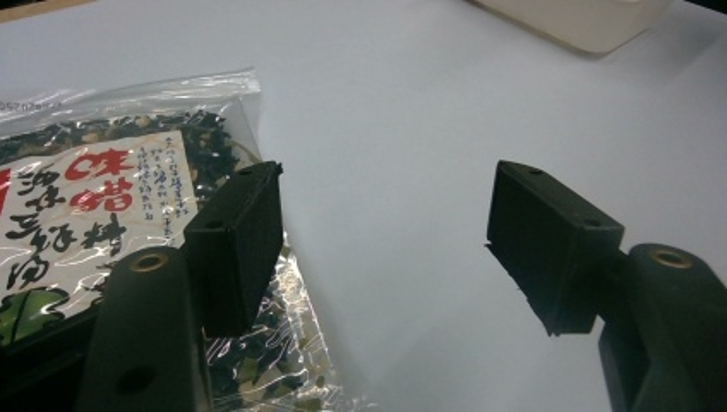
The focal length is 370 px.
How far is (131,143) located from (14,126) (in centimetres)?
7.4

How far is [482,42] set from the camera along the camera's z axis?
344 millimetres

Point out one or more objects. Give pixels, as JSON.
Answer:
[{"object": "clear bag", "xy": [95, 206]}]

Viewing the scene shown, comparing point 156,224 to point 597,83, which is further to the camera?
point 597,83

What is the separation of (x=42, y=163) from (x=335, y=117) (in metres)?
0.166

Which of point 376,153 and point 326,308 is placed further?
point 376,153

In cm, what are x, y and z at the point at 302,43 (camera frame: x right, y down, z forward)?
(-5.2, -13.9, 31.8)

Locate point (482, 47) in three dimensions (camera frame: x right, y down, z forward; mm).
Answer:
(108, -145, 337)

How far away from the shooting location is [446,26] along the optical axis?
0.358 meters

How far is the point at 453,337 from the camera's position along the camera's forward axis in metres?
0.169

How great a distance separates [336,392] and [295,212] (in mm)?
98

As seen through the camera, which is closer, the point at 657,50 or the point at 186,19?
the point at 186,19

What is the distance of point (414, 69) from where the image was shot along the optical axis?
30.5 centimetres

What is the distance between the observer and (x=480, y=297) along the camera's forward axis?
0.597 feet

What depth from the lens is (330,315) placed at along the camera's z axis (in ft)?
0.561

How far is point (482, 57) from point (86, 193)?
1.006ft

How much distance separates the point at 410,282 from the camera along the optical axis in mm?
184

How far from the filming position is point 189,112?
0.774 feet
